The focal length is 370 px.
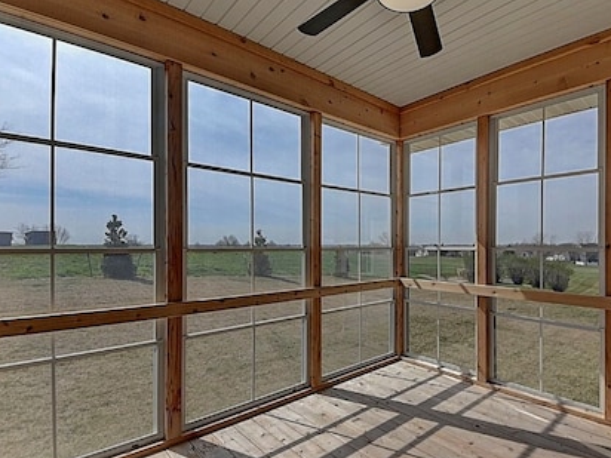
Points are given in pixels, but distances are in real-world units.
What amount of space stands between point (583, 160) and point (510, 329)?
1591 mm

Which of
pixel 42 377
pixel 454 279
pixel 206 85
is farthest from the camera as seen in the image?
pixel 454 279

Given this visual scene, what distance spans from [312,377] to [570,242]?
2.53 m

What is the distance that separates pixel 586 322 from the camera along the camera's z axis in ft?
8.57

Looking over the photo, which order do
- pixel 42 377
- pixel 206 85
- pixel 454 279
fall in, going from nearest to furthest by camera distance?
pixel 42 377, pixel 206 85, pixel 454 279

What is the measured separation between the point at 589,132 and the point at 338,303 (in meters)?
2.67

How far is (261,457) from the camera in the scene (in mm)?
2444

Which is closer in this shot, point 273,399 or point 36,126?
point 36,126

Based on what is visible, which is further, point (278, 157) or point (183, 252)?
point (278, 157)

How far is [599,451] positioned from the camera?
2102 mm

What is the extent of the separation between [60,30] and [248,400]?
2.77m

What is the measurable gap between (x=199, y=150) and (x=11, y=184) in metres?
1.07

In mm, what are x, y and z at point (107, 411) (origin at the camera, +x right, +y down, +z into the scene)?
(-1195, 1148, 2536)

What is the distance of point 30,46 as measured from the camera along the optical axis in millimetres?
2439

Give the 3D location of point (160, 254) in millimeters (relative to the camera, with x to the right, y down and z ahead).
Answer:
(-938, 180, 2736)

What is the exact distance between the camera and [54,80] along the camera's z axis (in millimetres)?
2489

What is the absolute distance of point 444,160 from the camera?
3859 mm

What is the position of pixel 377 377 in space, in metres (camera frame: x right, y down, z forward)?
(0.76, 1.51, 3.66)

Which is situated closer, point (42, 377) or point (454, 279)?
point (42, 377)

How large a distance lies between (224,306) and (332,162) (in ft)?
5.79

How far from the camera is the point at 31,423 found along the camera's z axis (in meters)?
2.34

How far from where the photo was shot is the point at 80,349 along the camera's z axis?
2493 millimetres

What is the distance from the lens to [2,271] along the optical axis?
2.31 metres
